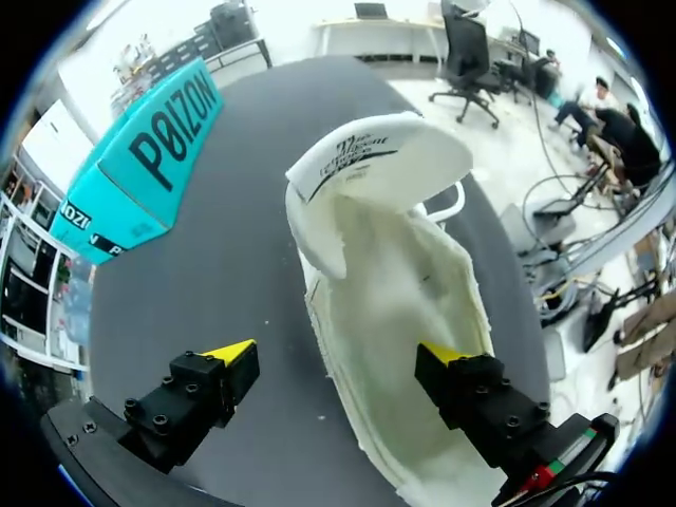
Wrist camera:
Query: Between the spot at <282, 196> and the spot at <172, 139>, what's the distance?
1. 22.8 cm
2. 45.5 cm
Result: 1
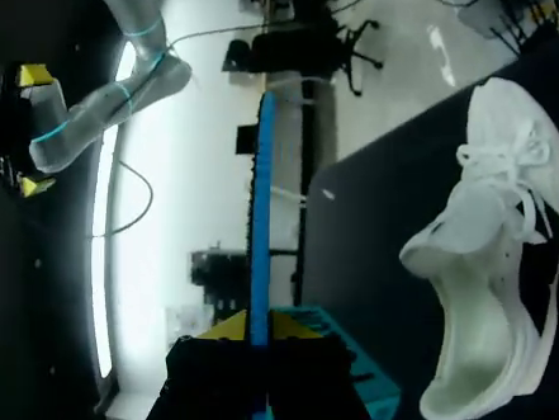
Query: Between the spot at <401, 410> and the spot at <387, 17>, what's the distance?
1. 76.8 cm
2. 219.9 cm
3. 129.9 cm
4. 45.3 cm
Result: 2
